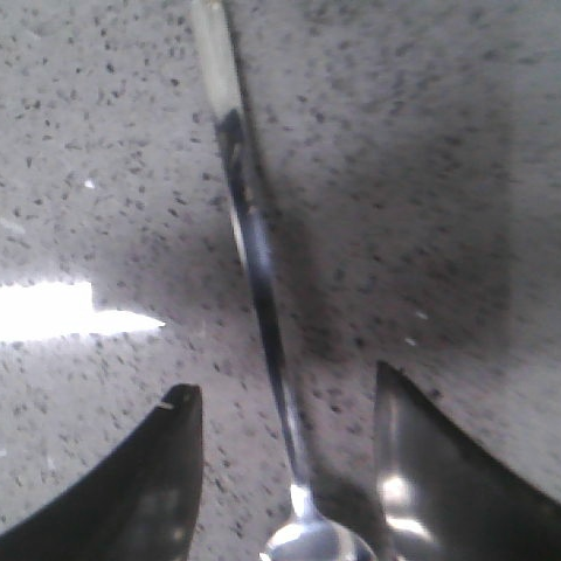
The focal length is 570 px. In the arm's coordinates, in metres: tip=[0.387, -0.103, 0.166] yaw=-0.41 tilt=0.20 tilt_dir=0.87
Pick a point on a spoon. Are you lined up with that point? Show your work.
Spoon: at (310, 537)
Going straight down, the gripper lands at: (284, 350)
Offset right in the image ~ 0.007 m
Offset up in the image ~ -0.060 m
Image right, in the arm's axes = (cos(yaw), sin(yaw)) = (cos(-0.41), sin(-0.41)) = (0.917, -0.399)
Image up, in the arm's axes = (-sin(yaw), cos(yaw)) = (0.399, 0.917)
Move = offset right * image right + offset up * image up = 0.007 * (0.917, -0.399) + (-0.060) * (0.399, 0.917) = (-0.018, -0.058) m
Target = tip + move = (0.387, -0.103) + (-0.018, -0.058) = (0.369, -0.161) m
Distance to move = sqrt((-0.018)**2 + (-0.058)**2) = 0.061 m
Lined up (within 0.02 m)? 0.061 >= 0.02, so no
